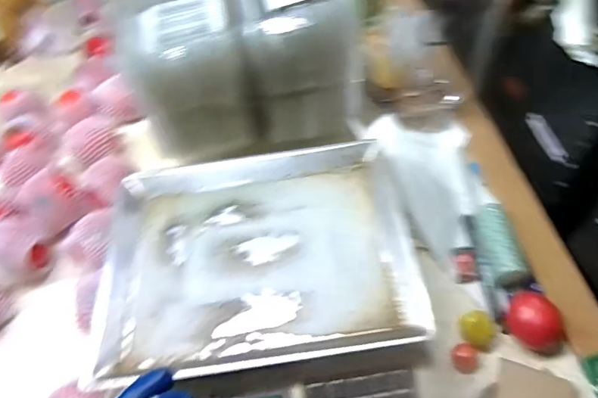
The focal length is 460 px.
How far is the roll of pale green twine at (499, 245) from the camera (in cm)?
60.1
